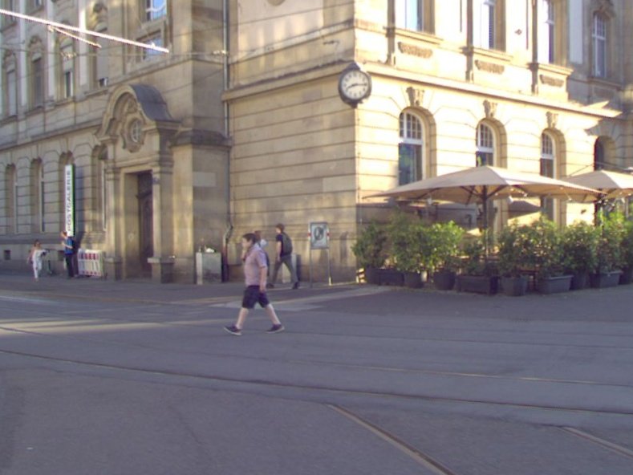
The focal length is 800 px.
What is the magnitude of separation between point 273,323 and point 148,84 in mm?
17324

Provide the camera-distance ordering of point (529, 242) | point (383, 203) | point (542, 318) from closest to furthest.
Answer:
1. point (542, 318)
2. point (529, 242)
3. point (383, 203)

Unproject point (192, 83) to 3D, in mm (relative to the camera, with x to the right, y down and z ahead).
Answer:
(-4183, -5061, 27061)

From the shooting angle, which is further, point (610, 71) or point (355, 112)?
point (610, 71)

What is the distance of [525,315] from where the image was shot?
48.4ft

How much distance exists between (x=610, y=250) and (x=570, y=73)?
41.8ft

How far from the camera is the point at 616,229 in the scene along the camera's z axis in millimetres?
20607

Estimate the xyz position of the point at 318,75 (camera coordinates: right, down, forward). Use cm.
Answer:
(5, -473, 2398)

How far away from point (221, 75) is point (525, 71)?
1088 centimetres

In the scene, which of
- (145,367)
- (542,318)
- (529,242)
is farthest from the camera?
(529,242)

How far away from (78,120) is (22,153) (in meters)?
6.84

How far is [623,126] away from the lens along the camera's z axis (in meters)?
33.3

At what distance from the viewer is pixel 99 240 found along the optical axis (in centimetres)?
3275

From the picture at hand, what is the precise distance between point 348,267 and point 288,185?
3.83 m

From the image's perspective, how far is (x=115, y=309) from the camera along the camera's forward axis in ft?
57.5

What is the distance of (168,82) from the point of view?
91.8 feet

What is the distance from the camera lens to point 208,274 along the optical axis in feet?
87.7

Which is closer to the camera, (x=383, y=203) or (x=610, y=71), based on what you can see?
(x=383, y=203)

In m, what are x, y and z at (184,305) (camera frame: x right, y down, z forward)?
(-2.94, 1.48, 17.92)

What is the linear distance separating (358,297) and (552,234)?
4940mm

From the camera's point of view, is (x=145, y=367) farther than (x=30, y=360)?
No

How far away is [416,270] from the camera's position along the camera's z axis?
2041 cm

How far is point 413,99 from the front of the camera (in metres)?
24.8
